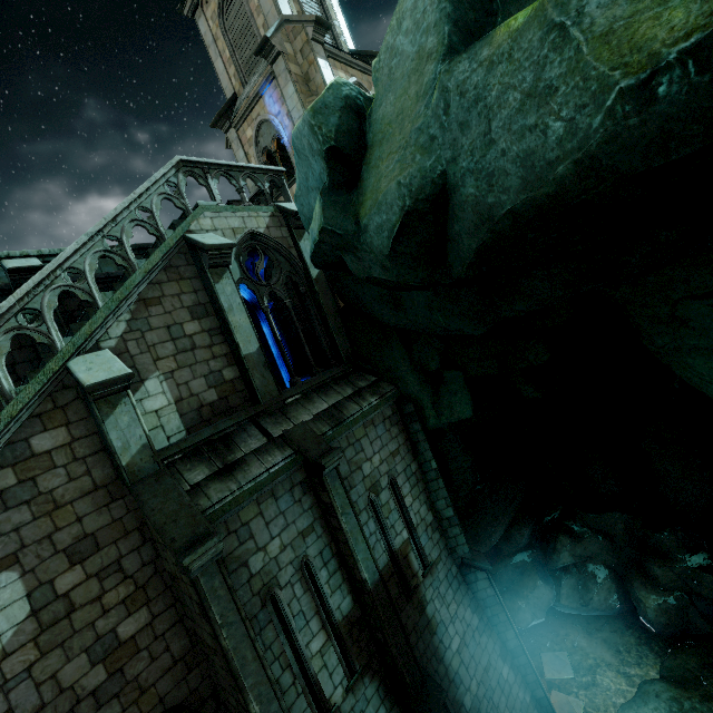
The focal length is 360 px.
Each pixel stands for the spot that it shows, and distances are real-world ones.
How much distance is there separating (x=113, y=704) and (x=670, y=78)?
10662mm

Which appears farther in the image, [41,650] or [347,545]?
[347,545]

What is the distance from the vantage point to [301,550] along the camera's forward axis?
7980 mm

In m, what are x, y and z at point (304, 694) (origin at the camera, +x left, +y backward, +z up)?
(1.06, -7.30, -6.92)

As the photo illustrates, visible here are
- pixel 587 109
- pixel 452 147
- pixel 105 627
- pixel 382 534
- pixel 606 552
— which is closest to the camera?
pixel 587 109

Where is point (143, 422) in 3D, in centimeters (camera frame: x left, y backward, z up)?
(414, -692, -129)

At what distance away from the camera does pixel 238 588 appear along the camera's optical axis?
6895mm

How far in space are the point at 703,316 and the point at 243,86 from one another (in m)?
19.4

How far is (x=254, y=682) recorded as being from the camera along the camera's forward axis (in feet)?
20.4

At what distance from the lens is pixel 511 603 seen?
669 inches

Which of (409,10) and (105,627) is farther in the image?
(105,627)

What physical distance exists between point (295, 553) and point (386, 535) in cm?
306

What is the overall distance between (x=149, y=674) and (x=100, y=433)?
14.6 ft

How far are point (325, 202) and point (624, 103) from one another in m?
4.71

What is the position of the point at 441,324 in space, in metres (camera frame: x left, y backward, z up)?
(-1.72, -7.21, 0.64)

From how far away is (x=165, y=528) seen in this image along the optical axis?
6.14 meters

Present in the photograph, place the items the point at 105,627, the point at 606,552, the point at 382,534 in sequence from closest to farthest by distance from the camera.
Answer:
1. the point at 105,627
2. the point at 382,534
3. the point at 606,552

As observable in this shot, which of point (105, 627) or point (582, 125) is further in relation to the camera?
point (105, 627)

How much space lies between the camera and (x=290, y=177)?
2019cm

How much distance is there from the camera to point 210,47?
17.4 m

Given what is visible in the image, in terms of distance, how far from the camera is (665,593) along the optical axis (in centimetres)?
1489

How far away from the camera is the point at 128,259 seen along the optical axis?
7.74 metres

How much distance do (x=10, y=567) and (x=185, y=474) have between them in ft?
8.85
